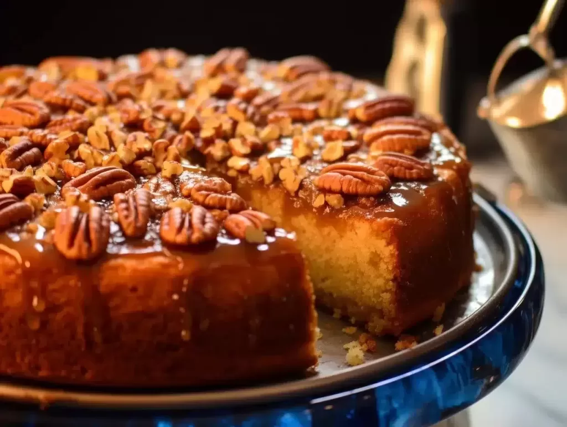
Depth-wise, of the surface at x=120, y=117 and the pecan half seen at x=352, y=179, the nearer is the pecan half seen at x=352, y=179.
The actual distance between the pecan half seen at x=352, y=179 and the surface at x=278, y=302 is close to 0.07 m.
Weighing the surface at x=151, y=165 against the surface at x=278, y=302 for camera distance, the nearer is the surface at x=278, y=302.
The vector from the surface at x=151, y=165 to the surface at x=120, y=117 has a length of 0.06 m.
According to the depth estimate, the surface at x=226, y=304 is 0.35 m from the camera.
